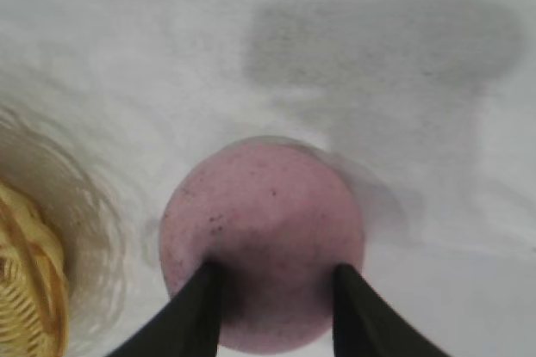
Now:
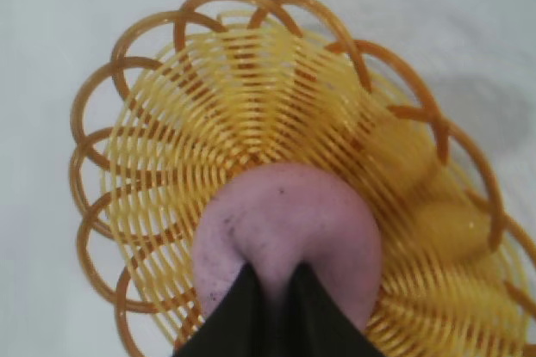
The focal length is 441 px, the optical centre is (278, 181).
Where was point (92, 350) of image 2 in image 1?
out of view
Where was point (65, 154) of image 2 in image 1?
out of view
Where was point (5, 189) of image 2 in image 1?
out of view
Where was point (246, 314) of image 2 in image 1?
on the gripper
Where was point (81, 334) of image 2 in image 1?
out of view
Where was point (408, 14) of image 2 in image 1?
out of view
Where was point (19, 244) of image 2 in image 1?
out of view
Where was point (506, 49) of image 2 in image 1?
out of view
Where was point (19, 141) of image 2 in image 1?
out of view
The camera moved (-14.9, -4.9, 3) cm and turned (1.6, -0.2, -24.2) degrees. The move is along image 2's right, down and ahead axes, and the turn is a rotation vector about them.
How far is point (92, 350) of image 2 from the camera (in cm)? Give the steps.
Same point in image 1: out of view, so can't triangulate
Estimated depth ≈ 22.1 cm
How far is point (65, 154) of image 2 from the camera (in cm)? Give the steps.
Same point in image 1: out of view, so can't triangulate
Estimated depth ≈ 21.2 cm
